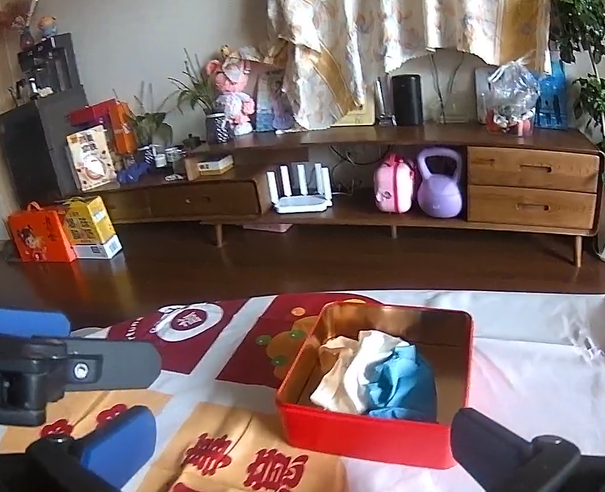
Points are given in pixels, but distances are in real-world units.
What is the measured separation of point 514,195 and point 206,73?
1.486m

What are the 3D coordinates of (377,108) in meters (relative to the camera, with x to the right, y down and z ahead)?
(0.313, -0.586, 1.861)

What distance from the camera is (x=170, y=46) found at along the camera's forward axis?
6.804 feet

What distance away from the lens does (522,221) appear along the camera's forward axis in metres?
1.558

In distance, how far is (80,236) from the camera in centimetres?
218.9

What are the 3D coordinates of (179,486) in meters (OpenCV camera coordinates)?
(-0.122, 0.232, 0.390)

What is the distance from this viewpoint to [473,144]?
151.7 centimetres

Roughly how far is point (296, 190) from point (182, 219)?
54.1cm

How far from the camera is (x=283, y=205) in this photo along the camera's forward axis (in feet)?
6.461

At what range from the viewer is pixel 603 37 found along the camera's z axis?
124.1cm

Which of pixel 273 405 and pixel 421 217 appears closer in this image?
pixel 273 405

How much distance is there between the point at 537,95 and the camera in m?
1.467

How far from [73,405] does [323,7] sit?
1696 mm

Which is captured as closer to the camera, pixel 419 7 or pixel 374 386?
pixel 374 386

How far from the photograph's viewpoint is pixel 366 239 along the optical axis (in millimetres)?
1957

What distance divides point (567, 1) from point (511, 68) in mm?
357

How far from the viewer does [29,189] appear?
91.91 inches

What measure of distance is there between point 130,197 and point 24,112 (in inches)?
33.37

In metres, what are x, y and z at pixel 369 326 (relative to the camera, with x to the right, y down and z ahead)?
(0.083, 0.099, 0.556)

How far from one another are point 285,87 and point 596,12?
1.284m

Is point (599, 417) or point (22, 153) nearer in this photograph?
point (599, 417)

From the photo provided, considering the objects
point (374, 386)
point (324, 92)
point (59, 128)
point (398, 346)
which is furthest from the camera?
point (59, 128)

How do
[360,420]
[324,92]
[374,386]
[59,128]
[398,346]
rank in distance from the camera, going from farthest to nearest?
[59,128], [324,92], [398,346], [374,386], [360,420]
